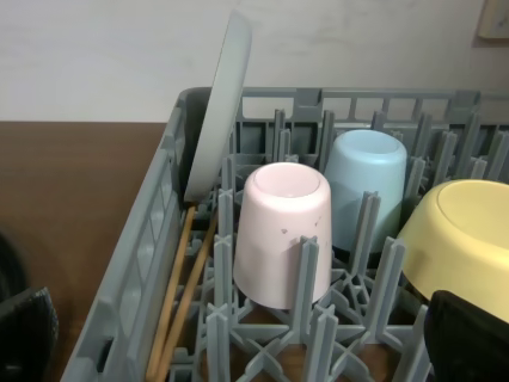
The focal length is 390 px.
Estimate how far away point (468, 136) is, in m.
0.434
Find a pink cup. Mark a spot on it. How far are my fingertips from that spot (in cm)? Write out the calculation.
Where the fingertips would meet: at (237, 308), depth ≈ 9.5 cm
Pink cup: at (280, 233), depth ≈ 24.5 cm
Forward = object depth − fingertip depth = 24.5 − 9.5 = 15.0 cm
Right of the fingertips ≈ 2.7 cm
Down from the fingertips ≈ 0.8 cm
Distance = √(forward² + right² + down²) = √(15.0² + 2.7² + 0.8²) = 15.3 cm
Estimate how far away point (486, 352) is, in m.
0.072
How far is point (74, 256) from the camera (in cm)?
35.6
